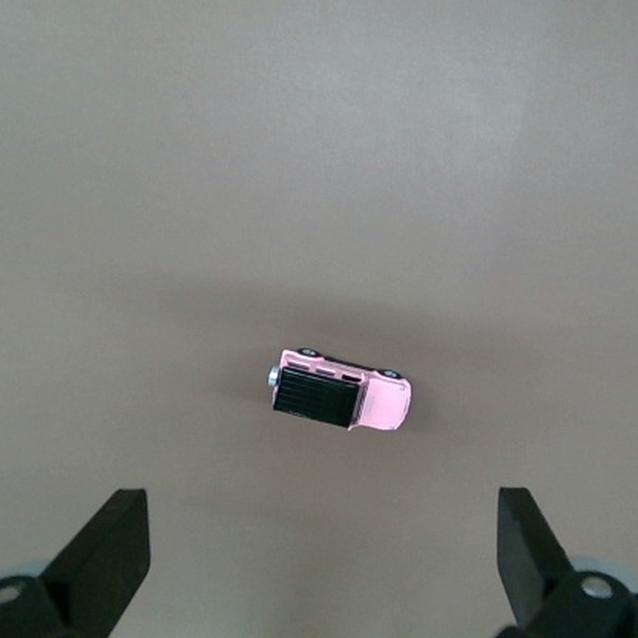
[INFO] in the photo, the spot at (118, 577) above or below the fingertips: below
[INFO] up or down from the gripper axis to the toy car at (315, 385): down
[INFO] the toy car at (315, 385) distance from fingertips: 363 mm
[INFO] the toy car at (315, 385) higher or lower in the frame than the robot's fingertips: higher
